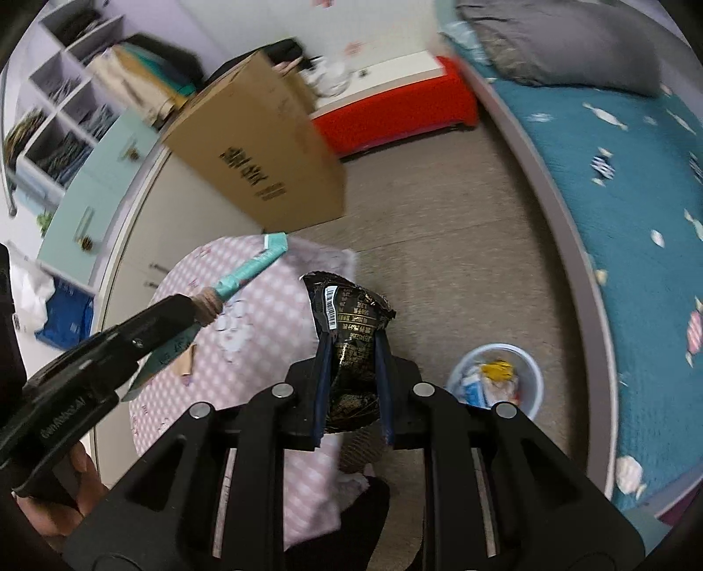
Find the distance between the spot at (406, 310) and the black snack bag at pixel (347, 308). 89.7 cm.
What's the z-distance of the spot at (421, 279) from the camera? 101.0 cm.
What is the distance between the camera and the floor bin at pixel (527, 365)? 54.4 cm.
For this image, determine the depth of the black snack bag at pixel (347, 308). 11.9 cm.
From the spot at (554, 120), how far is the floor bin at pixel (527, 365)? 71.8 cm.
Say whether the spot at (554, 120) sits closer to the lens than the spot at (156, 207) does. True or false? True.
